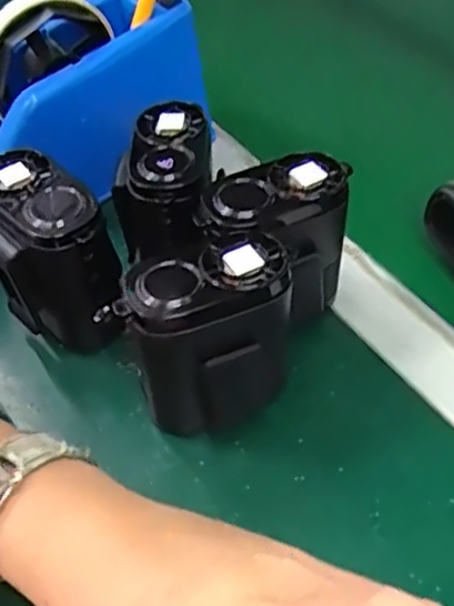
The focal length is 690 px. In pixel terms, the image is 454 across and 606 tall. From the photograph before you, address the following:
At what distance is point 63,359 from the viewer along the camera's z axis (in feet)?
1.143

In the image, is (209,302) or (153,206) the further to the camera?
(153,206)

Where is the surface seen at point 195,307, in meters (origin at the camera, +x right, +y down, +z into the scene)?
(-0.012, 0.002, 0.259)

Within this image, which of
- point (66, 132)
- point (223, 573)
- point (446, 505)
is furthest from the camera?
point (66, 132)

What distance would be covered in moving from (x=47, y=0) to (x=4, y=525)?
0.278 metres

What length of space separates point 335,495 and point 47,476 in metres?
0.126

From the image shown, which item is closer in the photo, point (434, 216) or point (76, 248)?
point (76, 248)

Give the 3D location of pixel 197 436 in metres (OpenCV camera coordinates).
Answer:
(-0.014, 0.061, 0.310)

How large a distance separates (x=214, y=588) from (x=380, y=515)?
11.7 cm

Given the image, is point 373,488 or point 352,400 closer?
point 373,488

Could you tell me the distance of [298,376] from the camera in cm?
33.4

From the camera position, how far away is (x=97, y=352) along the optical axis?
347 mm

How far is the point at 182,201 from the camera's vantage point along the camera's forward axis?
311 millimetres

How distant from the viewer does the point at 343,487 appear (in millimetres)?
294

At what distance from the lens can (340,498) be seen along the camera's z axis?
0.291 m

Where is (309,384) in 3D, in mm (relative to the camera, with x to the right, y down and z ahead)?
(40, 39, 330)

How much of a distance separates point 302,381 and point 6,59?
0.792ft

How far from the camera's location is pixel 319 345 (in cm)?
34.4

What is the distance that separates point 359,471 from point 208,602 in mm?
130

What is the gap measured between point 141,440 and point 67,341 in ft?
0.219

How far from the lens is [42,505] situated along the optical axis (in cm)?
22.1

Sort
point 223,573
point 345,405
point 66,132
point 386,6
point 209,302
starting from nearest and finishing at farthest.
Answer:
1. point 223,573
2. point 209,302
3. point 345,405
4. point 66,132
5. point 386,6

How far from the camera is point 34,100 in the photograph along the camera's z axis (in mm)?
373
